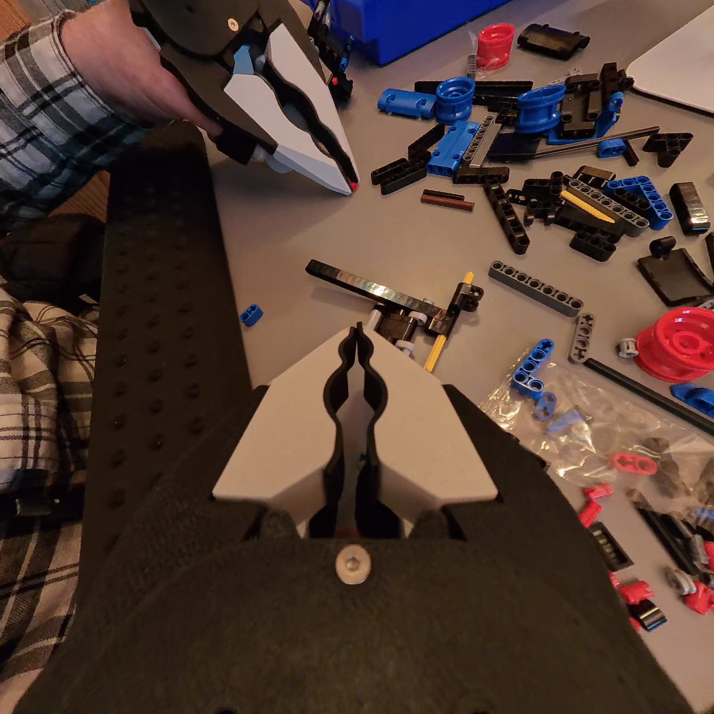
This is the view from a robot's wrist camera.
The distance from the camera to point x=385, y=84 exceeds that to point x=92, y=58 by 107 millimeters.
Between point x=701, y=587 and point x=18, y=82, the greater distance from the camera belongs to point x=18, y=82.
Comparing how far point x=192, y=164 and point x=708, y=395 are from the camera, the farther is point x=192, y=164.
In camera coordinates, point x=400, y=408 has a depth of 86 millimeters.
Measured point to point, point x=400, y=408 and point x=701, y=587 are 139 millimeters apart.
